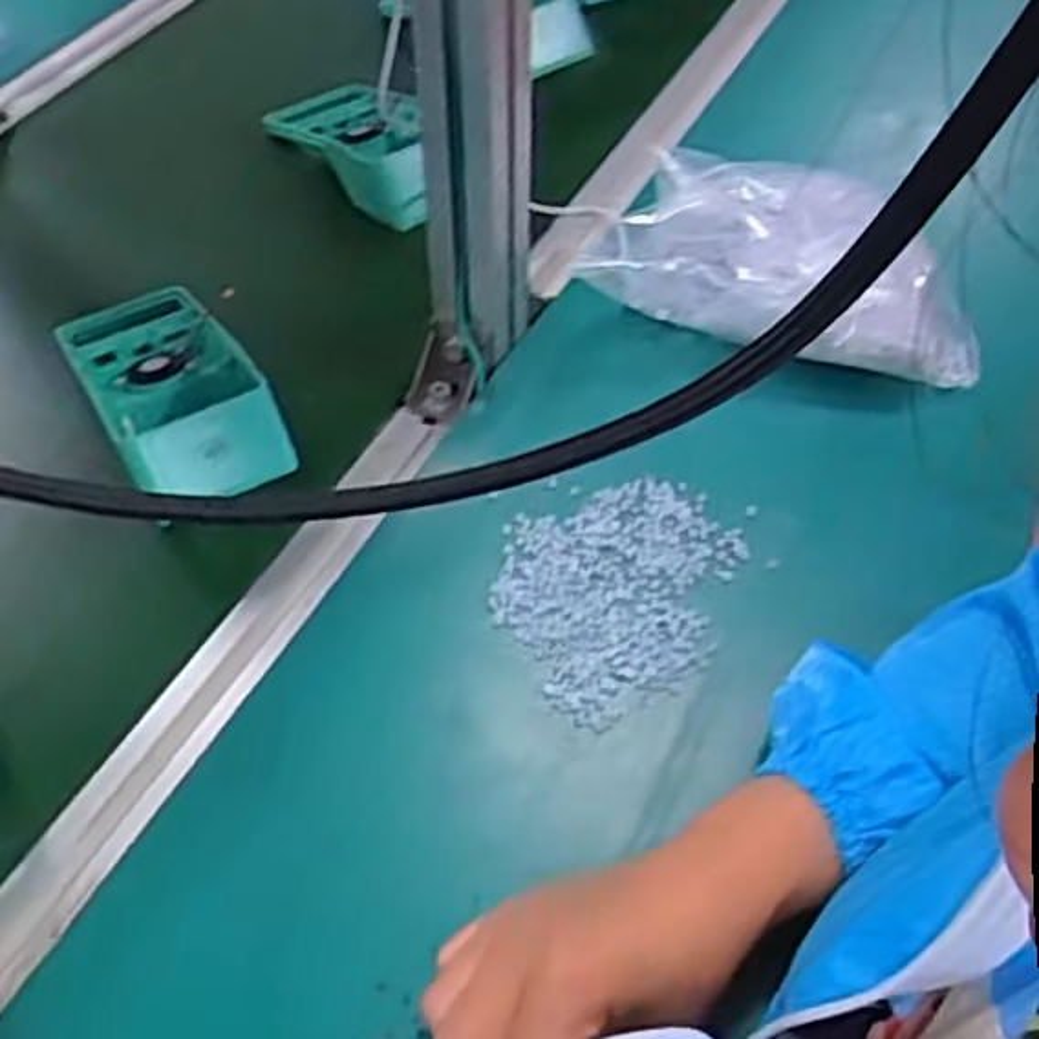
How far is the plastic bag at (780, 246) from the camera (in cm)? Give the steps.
Endpoints: (580, 253), (978, 346)
True size ≈ 23.9 cm
Size in the image = √((978 - 580)² + (346 - 253)²) = 409 px
Focal length ≈ 1110 px
Depth = focal length · true size / size in the image = 1110 · 23.9 / 409 = 64.9 cm
